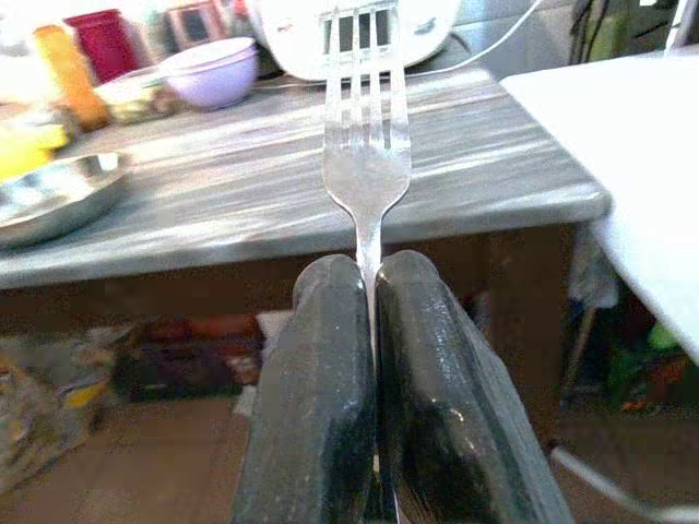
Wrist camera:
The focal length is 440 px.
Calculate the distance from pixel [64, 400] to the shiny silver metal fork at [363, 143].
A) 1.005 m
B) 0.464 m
A) 1.005 m
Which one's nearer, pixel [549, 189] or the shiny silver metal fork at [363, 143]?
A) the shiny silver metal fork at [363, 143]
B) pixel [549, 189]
A) the shiny silver metal fork at [363, 143]
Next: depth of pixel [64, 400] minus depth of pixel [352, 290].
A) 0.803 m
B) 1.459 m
A) 0.803 m
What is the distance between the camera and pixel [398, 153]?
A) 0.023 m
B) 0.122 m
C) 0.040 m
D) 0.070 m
B) 0.122 m
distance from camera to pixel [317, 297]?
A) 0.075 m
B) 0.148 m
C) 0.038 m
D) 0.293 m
A) 0.075 m
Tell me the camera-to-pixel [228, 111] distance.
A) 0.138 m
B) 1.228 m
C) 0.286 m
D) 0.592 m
D) 0.592 m
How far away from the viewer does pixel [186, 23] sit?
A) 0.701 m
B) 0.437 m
A) 0.701 m
